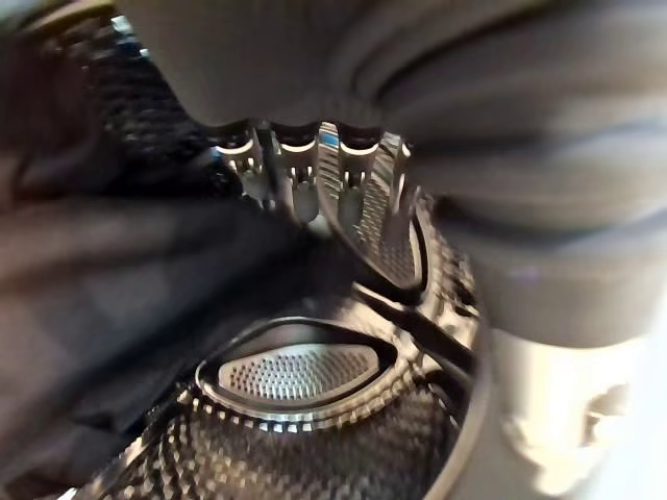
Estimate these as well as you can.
* **camera proximity the spot at pixel (438, 152) vs the spot at pixel (123, 399):** the spot at pixel (438, 152)
* **estimated depth of the spot at pixel (279, 200):** 0.165 m
* **more distant of the spot at pixel (62, 344) / the spot at pixel (585, 222):** the spot at pixel (62, 344)
* **the spot at pixel (595, 239) camera depth:** 0.065 m
* **depth to the spot at pixel (579, 159):** 0.056 m
